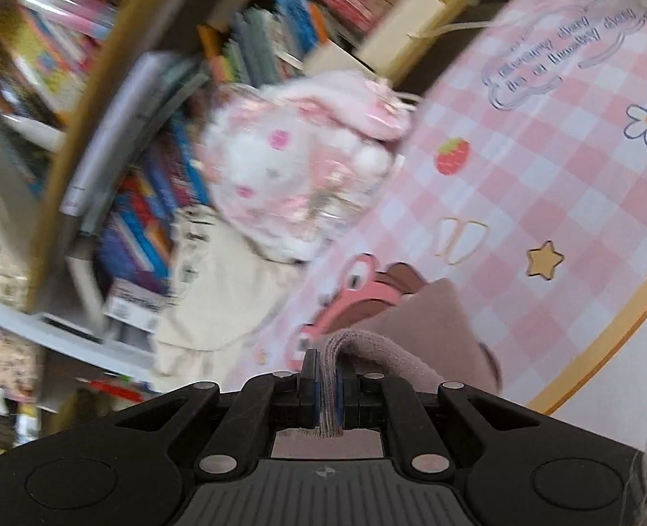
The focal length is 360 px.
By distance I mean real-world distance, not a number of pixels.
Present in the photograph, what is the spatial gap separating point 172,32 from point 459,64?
353mm

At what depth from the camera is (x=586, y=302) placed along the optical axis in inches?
6.24

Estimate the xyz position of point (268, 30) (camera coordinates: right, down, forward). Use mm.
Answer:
(-65, -278, 365)

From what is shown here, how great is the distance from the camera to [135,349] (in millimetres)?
576

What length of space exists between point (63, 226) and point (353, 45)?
0.515m

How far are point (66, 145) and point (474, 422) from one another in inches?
17.73

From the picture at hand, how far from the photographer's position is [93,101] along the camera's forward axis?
0.316 meters

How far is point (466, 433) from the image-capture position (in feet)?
0.214

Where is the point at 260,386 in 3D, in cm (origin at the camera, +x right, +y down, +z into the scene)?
(-1.7, 3.3, 9.2)

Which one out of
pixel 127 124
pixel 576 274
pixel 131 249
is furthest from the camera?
pixel 131 249

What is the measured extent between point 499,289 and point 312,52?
357 millimetres

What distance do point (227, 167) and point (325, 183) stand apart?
0.094 meters

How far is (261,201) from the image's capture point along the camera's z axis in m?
0.345

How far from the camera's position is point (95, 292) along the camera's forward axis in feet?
1.622

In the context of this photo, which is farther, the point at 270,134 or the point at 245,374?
the point at 245,374

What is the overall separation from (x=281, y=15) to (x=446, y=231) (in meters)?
0.322

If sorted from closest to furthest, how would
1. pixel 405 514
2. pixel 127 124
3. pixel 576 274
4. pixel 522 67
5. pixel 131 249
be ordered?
1. pixel 405 514
2. pixel 576 274
3. pixel 522 67
4. pixel 127 124
5. pixel 131 249

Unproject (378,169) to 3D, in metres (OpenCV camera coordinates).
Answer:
(0.054, -0.092, 0.343)

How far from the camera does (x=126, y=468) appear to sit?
1.90 inches

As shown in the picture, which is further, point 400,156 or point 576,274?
point 400,156

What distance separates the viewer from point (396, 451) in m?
0.060

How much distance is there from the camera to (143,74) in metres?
0.290

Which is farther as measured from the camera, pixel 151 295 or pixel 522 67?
pixel 151 295
